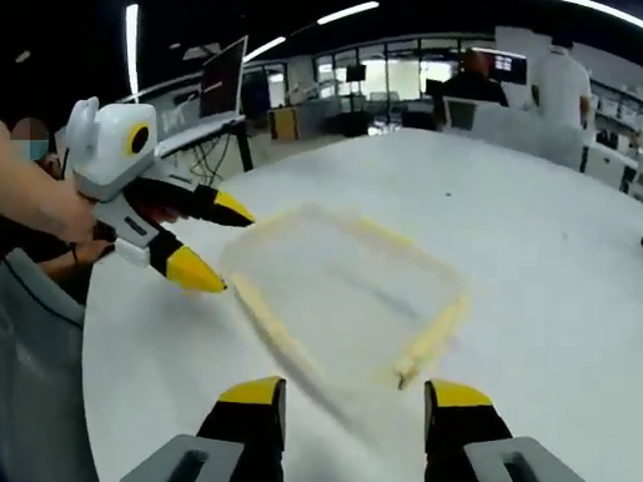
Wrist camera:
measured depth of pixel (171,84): 429.5 cm
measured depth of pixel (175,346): 21.4 cm
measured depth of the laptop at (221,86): 66.2 cm
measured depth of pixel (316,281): 26.6 cm
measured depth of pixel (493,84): 139.8 cm
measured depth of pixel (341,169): 58.0 cm
